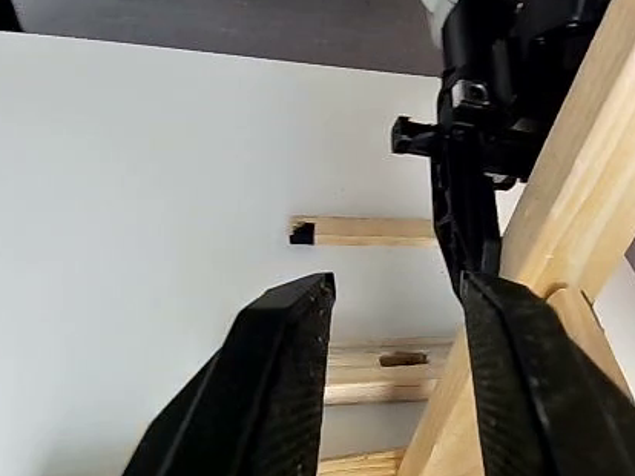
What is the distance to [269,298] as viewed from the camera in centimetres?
8.1

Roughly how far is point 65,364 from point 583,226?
278 mm

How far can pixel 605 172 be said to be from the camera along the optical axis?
4.63 inches

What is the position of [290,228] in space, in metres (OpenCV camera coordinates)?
(-0.021, -0.008, 0.382)

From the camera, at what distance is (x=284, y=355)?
0.223 feet

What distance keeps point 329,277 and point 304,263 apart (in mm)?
261

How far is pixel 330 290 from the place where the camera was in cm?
9.4

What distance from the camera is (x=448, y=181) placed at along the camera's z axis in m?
0.190

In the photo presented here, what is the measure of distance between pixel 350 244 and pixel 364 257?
0.017 metres

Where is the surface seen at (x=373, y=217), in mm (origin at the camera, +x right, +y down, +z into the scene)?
(49, -18, 397)

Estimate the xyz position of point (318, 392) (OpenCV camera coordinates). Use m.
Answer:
(0.000, 0.027, 0.081)

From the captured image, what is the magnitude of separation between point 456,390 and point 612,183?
92 mm

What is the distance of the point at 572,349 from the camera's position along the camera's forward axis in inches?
2.38

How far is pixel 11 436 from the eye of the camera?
9.85 inches

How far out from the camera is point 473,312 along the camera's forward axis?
82 mm

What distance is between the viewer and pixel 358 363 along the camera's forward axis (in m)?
0.282
